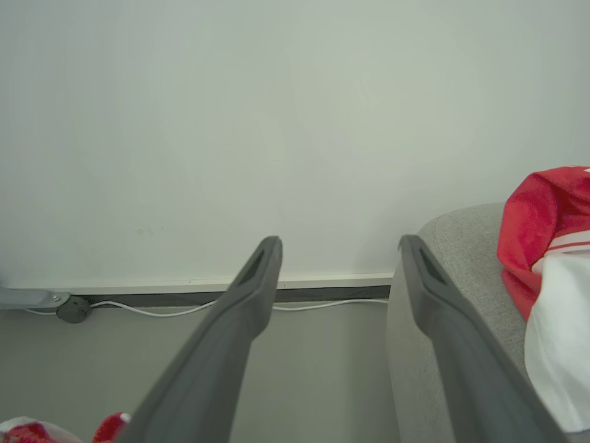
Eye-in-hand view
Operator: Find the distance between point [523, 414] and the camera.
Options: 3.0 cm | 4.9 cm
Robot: 4.9 cm
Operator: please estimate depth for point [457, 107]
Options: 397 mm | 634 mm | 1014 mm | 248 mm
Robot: 397 mm
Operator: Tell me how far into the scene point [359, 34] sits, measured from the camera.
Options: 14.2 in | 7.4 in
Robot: 14.2 in
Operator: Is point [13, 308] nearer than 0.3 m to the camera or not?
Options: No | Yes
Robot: No
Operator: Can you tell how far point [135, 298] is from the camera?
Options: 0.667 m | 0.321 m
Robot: 0.667 m
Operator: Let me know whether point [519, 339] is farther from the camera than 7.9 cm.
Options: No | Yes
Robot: Yes
